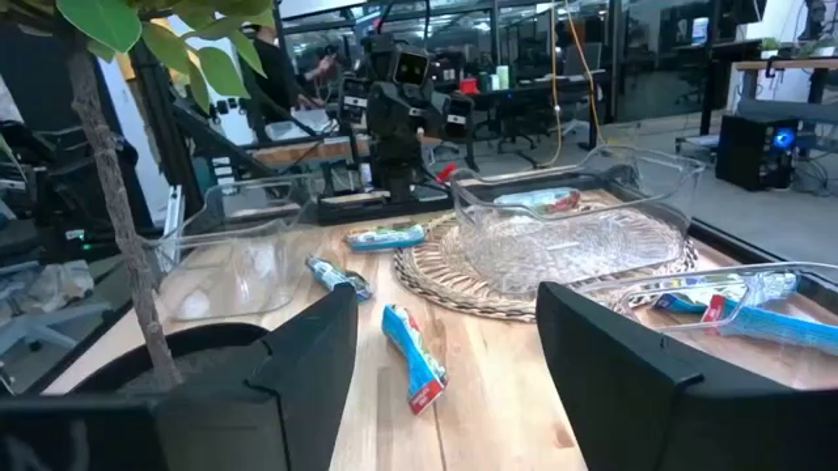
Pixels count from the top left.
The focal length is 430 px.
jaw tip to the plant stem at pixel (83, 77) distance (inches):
6.8
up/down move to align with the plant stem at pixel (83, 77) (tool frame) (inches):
up by 2.1
